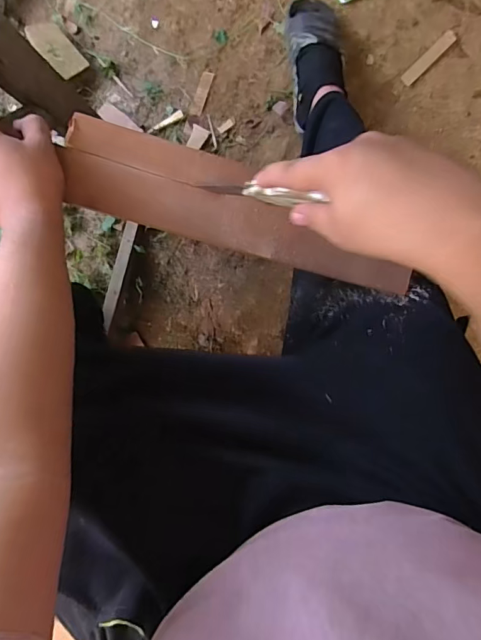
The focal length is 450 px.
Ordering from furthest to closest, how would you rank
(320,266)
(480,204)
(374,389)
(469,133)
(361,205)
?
(469,133) > (320,266) > (374,389) > (361,205) > (480,204)

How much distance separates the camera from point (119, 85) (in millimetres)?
1021

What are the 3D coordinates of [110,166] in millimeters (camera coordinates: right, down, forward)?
(-138, -163, 474)

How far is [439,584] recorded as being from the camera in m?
0.289

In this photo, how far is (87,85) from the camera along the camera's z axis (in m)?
1.016

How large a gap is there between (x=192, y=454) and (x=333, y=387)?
157 mm

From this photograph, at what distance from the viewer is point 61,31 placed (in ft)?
3.351

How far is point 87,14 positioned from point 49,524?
1.144m

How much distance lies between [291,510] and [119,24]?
1.097 m

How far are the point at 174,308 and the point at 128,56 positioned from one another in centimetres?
58.4

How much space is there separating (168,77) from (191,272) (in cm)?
44.2

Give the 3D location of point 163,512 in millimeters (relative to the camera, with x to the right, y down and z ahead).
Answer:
(-68, 170, 395)

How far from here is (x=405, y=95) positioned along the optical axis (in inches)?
36.19

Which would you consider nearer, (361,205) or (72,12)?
(361,205)

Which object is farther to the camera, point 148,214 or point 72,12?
point 72,12

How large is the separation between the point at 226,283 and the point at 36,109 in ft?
1.671

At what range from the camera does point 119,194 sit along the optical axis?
47.4 centimetres

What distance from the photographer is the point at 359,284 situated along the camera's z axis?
515 millimetres

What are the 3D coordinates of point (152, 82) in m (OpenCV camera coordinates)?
(-0.199, -0.538, 1.011)

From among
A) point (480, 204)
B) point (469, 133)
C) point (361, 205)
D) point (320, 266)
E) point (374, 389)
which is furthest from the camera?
point (469, 133)

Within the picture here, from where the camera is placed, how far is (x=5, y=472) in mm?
287

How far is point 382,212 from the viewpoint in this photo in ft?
0.881
